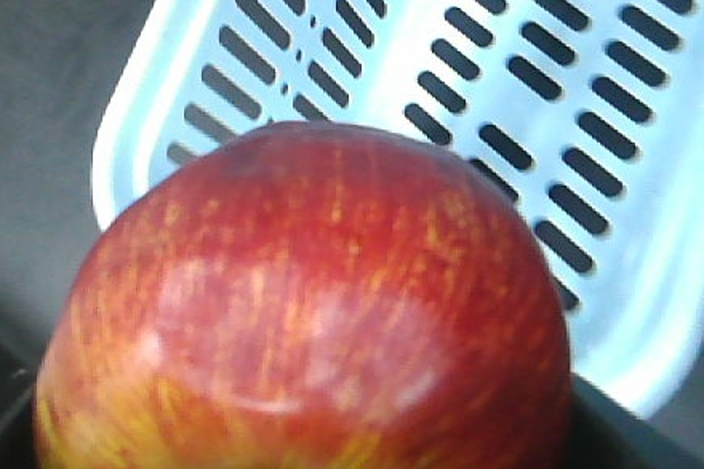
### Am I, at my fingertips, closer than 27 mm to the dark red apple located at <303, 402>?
no

